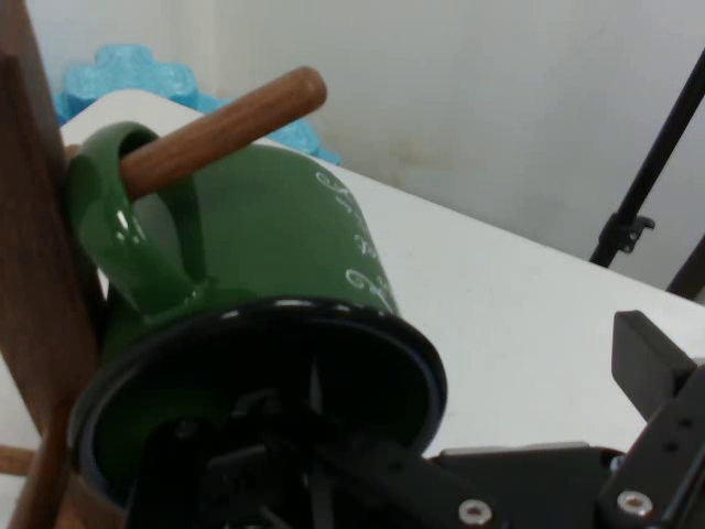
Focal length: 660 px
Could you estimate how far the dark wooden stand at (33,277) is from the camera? It's 147 millimetres away.
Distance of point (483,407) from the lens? Around 425 millimetres.
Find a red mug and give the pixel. I don't see the red mug anywhere in the frame.
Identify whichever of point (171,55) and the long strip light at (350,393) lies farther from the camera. I don't see any long strip light in this image.
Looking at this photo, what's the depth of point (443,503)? Close to 97 millimetres.
